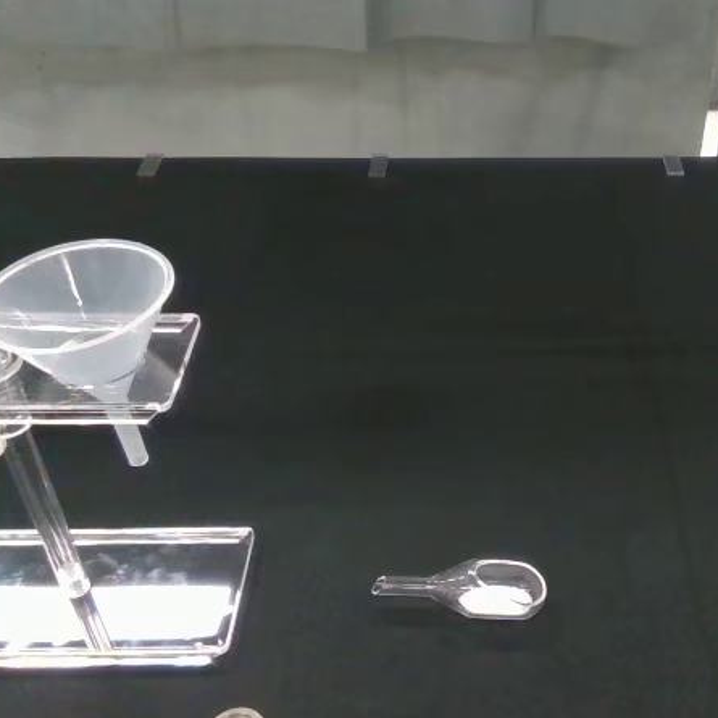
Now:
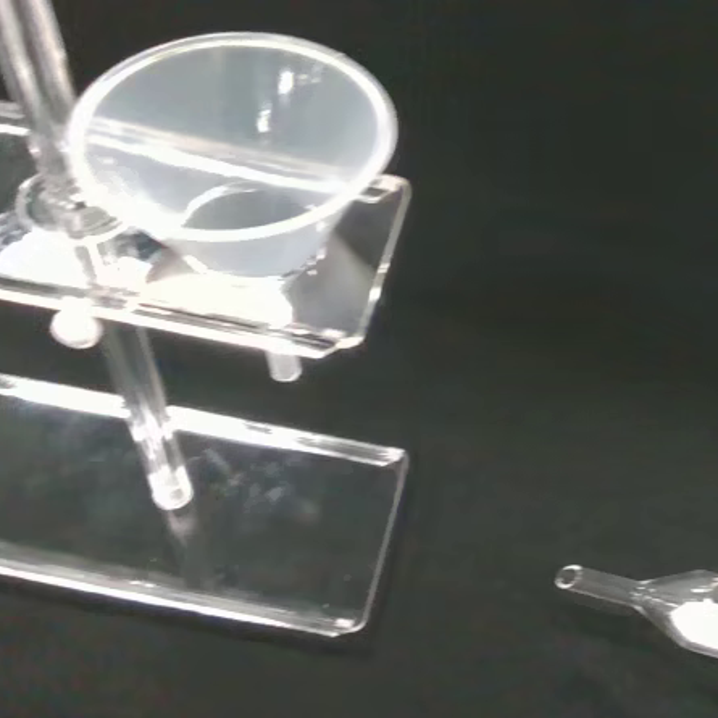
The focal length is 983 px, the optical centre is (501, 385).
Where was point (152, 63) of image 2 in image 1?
[22, 268]
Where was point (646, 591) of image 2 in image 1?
[437, 583]
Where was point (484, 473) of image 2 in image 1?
[313, 533]
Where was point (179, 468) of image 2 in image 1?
[76, 565]
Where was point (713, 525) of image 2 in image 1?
[487, 537]
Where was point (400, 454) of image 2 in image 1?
[248, 531]
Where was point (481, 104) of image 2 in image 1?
[293, 284]
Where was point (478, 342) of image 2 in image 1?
[302, 447]
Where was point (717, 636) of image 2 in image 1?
[493, 606]
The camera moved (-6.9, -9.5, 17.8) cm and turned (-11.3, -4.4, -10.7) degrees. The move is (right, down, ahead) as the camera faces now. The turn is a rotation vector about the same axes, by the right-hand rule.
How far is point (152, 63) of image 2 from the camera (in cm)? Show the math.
In image 1: (22, 268)
Lens distortion: small
With the camera's turn undone = (22, 268) rotated by (11.3, 4.4, 10.7) degrees = (138, -11)
Parallax in y = -11 - 63 = -74 px
Pixels from centre = -11 - 385 = -396 px
Depth = (focal length × move down - pixels from centre × move ahead) / parallax = (983 × (-9.5) - (-396) × 17.8) / (-74) = (-9338.5 - (-7048.8)) / (-74) = -2289.7 / (-74) = 30.9 cm
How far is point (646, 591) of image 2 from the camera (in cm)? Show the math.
In image 1: (437, 583)
Lens distortion: small
With the camera's turn undone = (437, 583) rotated by (11.3, 4.4, 10.7) degrees = (496, 379)
Parallax in y = 379 - 591 = -212 px
Pixels from centre = 379 - 385 = -6 px
Depth = (focal length × move down - pixels from centre × move ahead) / parallax = (983 × (-9.5) - (-6) × 17.8) / (-212) = (-9338.5 - (-106.8)) / (-212) = -9231.7 / (-212) = 43.5 cm
